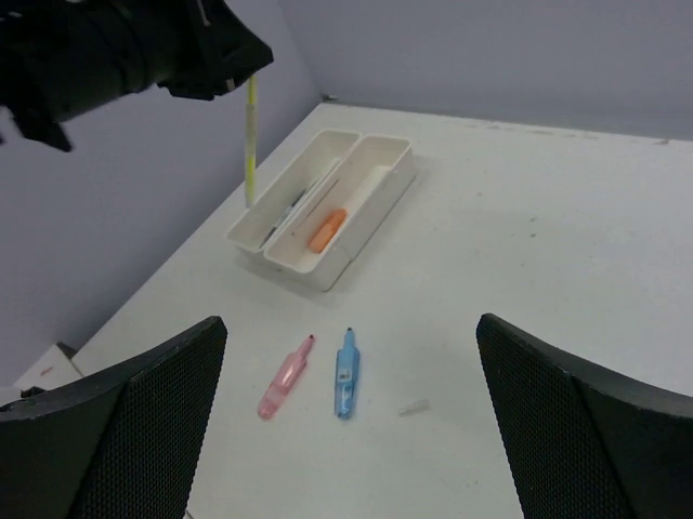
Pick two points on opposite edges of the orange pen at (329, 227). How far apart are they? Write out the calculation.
Physical span ≈ 8.7 cm
Endpoints: (312, 251), (344, 208)
Span in pixels = sqrt((344 - 312)^2 + (251 - 208)^2) = 54 px
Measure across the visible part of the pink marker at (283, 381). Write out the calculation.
Physical span ≈ 11.6 cm
Endpoints: (261, 417), (312, 335)
Span in pixels = sqrt((312 - 261)^2 + (417 - 335)^2) = 97 px
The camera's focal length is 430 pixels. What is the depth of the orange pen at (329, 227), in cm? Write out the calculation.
Depth = focal length * physical span / span in pixels = 430 * 8.7 / 54 = 69.3 cm
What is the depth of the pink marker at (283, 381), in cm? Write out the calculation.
Depth = focal length * physical span / span in pixels = 430 * 11.6 / 97 = 51.4 cm
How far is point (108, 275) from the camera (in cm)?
75.4
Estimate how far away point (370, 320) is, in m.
0.539
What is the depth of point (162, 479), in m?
0.102
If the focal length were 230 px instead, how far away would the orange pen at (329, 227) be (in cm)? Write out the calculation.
Depth = focal length * physical span / span in pixels = 230 * 8.7 / 54 = 37.1 cm
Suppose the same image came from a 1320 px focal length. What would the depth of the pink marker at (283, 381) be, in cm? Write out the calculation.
Depth = focal length * physical span / span in pixels = 1320 * 11.6 / 97 = 157.9 cm
